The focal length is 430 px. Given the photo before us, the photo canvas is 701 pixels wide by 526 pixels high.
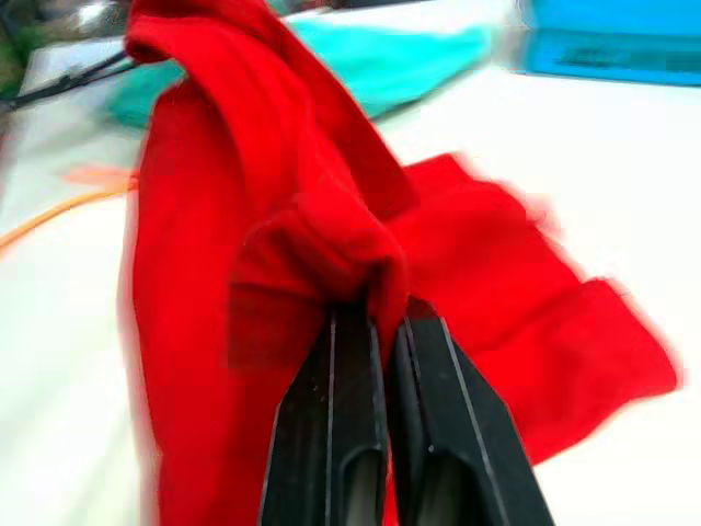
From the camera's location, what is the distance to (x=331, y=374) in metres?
0.065

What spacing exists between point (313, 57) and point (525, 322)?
16.7cm

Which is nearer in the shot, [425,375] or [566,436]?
[425,375]

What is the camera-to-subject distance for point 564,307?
0.749 ft

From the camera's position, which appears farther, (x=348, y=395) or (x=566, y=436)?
(x=566, y=436)

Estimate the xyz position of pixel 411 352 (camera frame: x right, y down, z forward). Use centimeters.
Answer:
(1.0, 1.5, 6.8)

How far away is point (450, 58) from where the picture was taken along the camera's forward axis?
1.575 feet

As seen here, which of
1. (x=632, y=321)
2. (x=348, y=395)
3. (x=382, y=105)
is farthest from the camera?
(x=382, y=105)

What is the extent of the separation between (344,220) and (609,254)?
25.6 centimetres

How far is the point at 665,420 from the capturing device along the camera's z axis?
0.626 ft

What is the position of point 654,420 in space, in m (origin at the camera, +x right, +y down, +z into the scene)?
(0.137, 0.073, 0.191)

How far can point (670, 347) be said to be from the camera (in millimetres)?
218

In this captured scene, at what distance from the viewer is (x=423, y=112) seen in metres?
0.428

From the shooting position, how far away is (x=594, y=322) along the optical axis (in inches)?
8.66

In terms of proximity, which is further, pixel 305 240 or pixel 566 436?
pixel 566 436

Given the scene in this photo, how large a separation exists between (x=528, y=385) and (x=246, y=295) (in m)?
0.160

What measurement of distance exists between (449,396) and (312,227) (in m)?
0.036

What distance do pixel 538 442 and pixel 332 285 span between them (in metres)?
0.149

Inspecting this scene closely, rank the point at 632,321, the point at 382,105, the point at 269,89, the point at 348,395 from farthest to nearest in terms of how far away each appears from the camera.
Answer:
the point at 382,105 → the point at 632,321 → the point at 269,89 → the point at 348,395

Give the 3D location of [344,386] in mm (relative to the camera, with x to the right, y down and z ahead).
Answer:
(-1, 19, 63)

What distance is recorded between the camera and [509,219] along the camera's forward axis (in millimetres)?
275

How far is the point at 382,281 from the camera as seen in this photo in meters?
0.076

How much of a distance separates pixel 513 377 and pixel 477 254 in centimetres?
7.8
